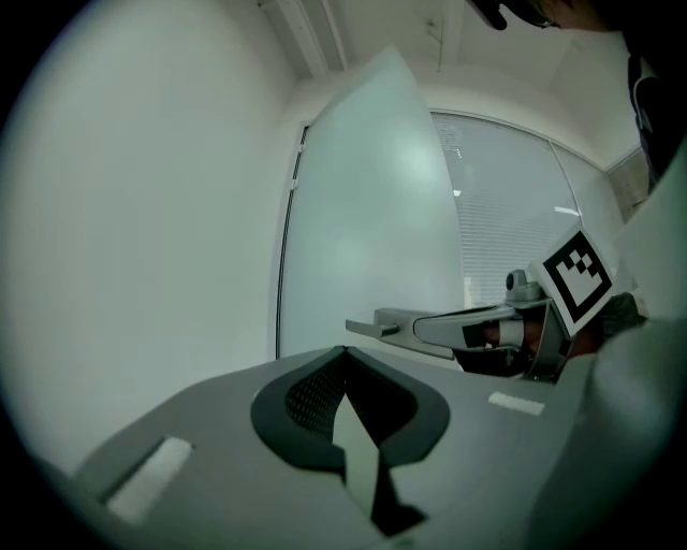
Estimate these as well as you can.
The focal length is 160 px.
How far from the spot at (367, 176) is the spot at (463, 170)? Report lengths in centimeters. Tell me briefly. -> Approximately 54.3 cm.
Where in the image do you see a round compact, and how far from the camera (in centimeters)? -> I can't see the round compact here.
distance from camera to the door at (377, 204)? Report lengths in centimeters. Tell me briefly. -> Looks like 79.9 cm.
